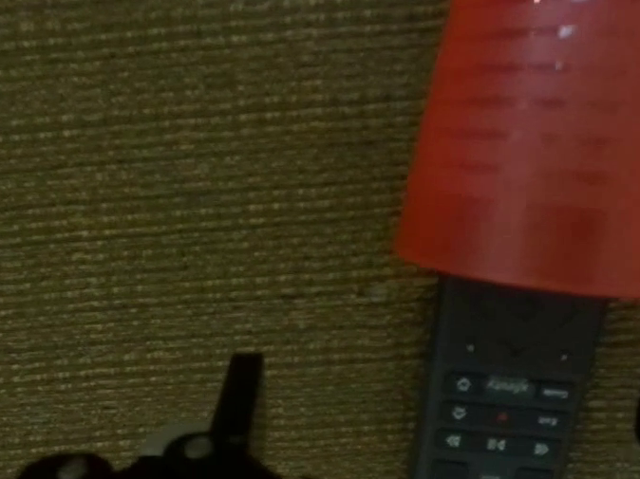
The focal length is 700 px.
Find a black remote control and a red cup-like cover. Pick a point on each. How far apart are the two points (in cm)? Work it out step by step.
Black remote control: pixel (514, 337), depth ≈ 19.1 cm
Red cup-like cover: pixel (573, 185), depth ≈ 13.7 cm
Difference across the image ≈ 3.2 cm
Depth difference = 19.1 - 13.7 = 5.4 cm
Distance = sqrt(difference across the image^2 + depth difference^2) = sqrt(3.2^2 + 5.4^2) = 6.3 cm
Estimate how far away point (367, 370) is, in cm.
21.3
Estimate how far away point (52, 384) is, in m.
0.22
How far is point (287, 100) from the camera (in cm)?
19.2
